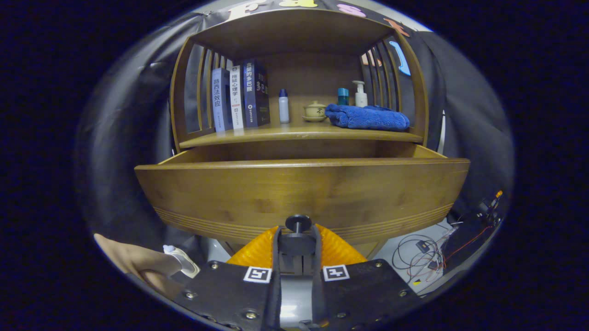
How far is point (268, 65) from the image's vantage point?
0.453 meters

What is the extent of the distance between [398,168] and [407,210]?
76 millimetres

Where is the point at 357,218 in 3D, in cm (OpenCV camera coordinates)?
(6.5, 5.9, 14.9)

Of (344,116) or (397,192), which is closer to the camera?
(397,192)

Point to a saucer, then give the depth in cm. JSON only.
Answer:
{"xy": [314, 119], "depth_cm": 46.0}

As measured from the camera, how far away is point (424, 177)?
0.128 metres

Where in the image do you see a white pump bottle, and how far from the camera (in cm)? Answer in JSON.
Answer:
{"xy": [360, 95], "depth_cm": 43.5}

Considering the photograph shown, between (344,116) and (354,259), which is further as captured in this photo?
(344,116)

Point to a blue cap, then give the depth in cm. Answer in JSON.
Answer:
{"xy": [283, 93], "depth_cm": 43.8}

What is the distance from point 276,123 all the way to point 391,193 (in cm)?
44.2

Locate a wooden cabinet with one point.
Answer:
[296, 42]

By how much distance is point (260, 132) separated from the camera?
11.06 inches

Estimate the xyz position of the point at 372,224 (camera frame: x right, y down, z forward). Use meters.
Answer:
(0.089, 0.072, 0.153)

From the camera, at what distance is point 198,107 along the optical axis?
0.314m

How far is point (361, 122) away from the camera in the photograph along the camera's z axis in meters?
0.266

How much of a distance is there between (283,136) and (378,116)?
0.203 meters

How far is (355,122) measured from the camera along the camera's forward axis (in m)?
0.267

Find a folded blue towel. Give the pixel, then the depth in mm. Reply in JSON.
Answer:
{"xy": [367, 117], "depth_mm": 262}

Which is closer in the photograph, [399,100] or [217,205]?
[217,205]

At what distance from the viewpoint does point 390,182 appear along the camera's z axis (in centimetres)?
13.0

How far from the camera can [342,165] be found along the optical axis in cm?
12.6

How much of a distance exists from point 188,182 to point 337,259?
0.171m

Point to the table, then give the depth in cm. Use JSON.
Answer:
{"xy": [295, 134], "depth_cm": 24.3}
